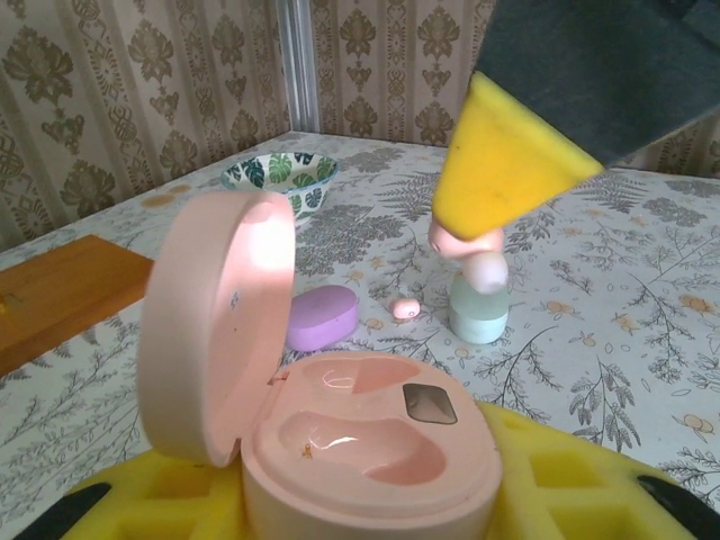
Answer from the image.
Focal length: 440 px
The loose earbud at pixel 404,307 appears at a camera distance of 323 mm.
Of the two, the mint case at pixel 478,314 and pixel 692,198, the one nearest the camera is the mint case at pixel 478,314.
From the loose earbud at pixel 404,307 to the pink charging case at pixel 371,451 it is 258 mm.
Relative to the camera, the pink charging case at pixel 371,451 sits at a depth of 67 mm.
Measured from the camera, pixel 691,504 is 56 mm away.
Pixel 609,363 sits 283 mm from the camera.
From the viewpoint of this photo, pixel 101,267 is 377 mm away.
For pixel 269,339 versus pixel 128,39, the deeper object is pixel 128,39.
